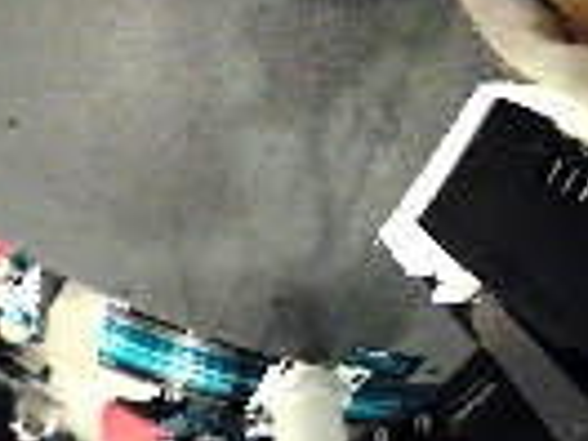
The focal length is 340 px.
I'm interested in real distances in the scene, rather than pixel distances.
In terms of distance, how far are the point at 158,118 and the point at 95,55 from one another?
6.4 cm

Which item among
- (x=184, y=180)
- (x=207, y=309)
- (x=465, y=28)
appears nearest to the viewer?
(x=465, y=28)

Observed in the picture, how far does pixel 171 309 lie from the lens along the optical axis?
30.4 cm

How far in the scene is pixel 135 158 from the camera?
241 mm

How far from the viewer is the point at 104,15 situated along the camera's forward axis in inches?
7.65

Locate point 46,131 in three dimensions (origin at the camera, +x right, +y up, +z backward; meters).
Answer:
(-0.195, 0.057, -0.237)

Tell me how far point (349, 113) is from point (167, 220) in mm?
156

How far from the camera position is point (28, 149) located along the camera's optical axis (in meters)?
0.245

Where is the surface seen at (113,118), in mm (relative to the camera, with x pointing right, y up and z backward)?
(-130, 66, -228)

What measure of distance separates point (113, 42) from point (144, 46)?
0.081 ft

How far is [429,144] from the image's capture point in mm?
225

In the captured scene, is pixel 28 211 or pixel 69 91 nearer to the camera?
pixel 69 91

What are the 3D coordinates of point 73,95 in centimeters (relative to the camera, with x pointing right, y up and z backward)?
(-16.4, 8.1, -22.2)

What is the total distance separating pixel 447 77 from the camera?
202 mm

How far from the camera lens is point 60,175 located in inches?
9.97

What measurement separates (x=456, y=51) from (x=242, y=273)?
0.227 meters

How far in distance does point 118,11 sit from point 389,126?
20.1 centimetres

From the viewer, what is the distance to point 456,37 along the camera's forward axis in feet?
0.620

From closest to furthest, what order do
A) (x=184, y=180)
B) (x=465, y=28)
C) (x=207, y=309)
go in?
1. (x=465, y=28)
2. (x=184, y=180)
3. (x=207, y=309)

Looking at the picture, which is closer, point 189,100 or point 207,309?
point 189,100

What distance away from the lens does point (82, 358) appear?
2031 millimetres

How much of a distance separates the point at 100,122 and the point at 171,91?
0.063 m

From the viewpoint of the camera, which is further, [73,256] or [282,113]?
[73,256]
